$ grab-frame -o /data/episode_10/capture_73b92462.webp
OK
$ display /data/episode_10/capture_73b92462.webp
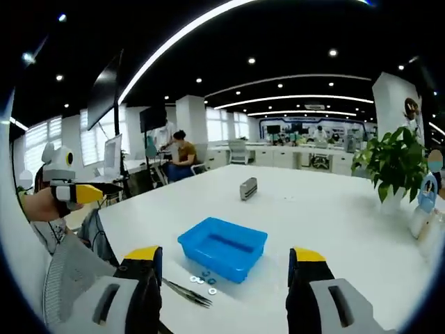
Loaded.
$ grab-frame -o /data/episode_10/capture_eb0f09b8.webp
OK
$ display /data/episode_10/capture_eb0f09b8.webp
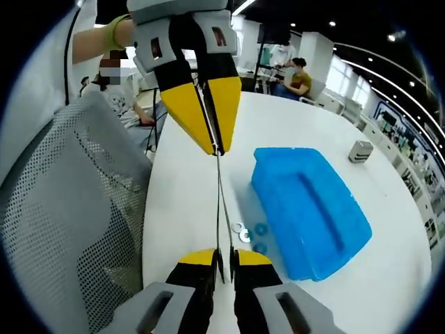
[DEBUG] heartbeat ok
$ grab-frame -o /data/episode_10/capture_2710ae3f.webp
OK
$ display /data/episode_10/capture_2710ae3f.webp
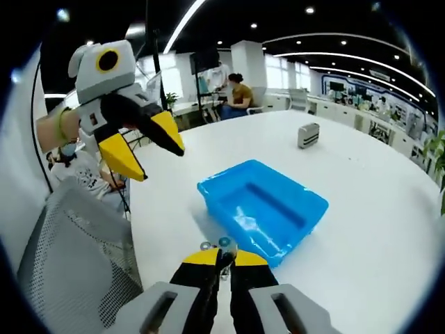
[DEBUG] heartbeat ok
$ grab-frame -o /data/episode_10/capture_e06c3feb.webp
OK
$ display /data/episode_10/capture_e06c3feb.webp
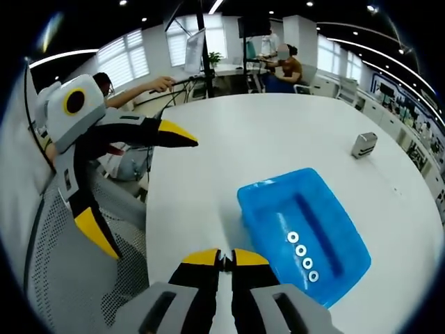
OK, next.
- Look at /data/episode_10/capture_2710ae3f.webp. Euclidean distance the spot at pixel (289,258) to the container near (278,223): 6.1 centimeters.
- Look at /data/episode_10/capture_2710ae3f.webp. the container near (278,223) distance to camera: 20.7 centimeters.
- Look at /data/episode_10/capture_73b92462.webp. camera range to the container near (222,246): 33.1 centimeters.
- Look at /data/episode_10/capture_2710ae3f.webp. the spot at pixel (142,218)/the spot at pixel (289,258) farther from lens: The spot at pixel (142,218).
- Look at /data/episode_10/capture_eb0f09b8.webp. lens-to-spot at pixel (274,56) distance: 169.4 centimeters.
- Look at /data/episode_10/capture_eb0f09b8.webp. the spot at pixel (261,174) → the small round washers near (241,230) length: 7.0 centimeters.
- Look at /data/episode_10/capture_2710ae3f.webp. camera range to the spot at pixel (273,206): 23.7 centimeters.
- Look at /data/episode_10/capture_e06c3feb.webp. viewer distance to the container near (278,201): 20.7 centimeters.
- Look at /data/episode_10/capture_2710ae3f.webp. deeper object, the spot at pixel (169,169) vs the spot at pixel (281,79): The spot at pixel (281,79).
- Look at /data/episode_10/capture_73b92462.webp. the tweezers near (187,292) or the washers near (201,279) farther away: The washers.
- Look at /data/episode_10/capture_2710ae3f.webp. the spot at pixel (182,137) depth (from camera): 63.1 centimeters.
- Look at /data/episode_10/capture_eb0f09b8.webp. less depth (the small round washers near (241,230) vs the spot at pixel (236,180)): The small round washers near (241,230).
